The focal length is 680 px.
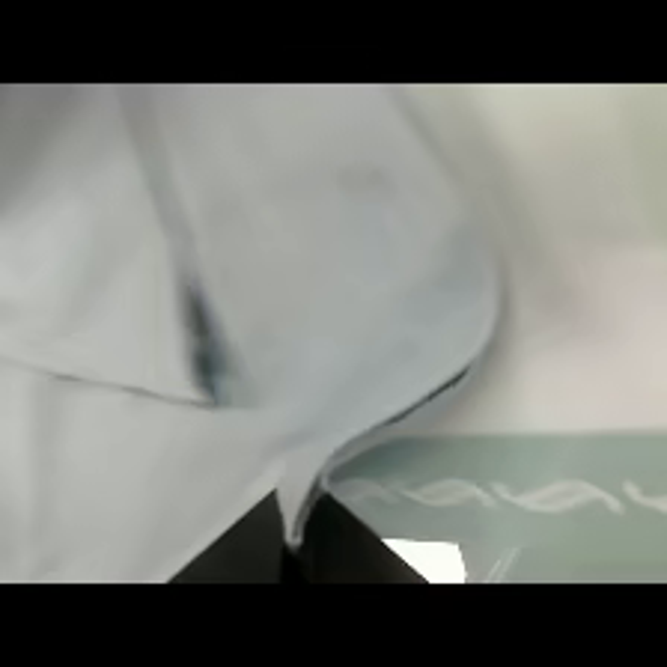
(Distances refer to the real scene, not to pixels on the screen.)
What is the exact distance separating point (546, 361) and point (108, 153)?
0.541ft

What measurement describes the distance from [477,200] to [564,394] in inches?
2.24

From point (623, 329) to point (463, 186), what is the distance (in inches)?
2.11

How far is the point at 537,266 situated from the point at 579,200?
2.0 cm

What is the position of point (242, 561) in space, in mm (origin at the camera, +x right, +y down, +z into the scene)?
(-10, 39, 140)

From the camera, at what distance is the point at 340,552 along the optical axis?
0.478 ft

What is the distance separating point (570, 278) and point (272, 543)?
9.7 centimetres

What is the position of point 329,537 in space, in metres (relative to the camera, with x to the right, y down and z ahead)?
(0.009, 0.038, 0.154)

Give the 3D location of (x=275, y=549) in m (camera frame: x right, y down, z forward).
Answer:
(-0.003, 0.040, 0.152)

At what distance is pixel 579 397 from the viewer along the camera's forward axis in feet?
0.597

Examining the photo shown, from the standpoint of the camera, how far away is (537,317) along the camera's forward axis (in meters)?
0.179

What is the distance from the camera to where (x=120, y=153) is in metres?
0.241

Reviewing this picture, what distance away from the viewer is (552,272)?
17.1 cm

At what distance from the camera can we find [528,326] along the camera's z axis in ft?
0.596

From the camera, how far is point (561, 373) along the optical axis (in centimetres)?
18.2

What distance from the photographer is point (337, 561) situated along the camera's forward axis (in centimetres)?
14.2

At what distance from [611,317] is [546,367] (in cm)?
2.2

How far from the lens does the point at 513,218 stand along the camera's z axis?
17.1 cm
